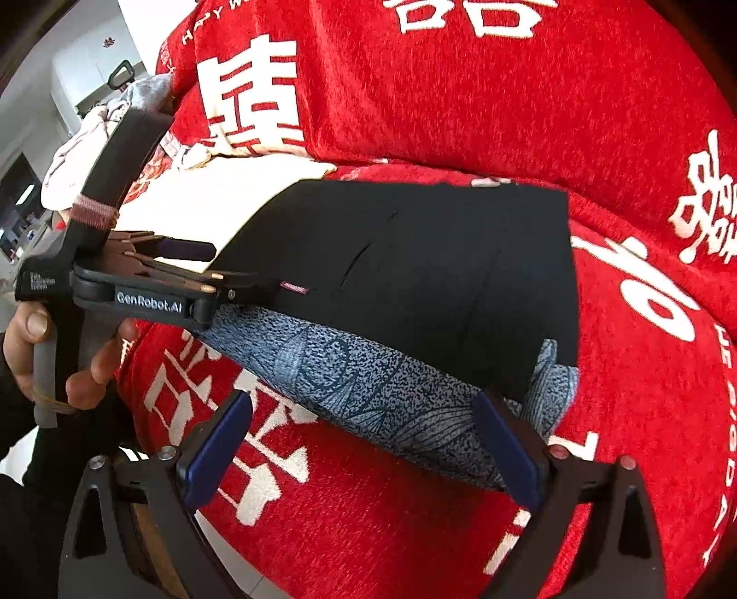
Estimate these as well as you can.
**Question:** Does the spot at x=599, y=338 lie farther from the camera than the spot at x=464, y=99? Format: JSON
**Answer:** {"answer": false}

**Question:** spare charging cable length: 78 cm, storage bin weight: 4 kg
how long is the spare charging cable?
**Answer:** The spare charging cable is 78 cm long.

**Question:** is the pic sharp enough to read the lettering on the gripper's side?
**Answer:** Yes, the larger white lettering reads GenRobot.AI.

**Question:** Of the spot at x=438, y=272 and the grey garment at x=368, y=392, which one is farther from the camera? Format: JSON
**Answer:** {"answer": "spot at x=438, y=272"}

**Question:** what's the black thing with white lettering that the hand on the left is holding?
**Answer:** It's a hand-held robot gripper.

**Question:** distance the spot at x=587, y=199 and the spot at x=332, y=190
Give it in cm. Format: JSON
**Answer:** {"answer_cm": 31.4}

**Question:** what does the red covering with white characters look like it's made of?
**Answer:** soft, fuzzy fabric

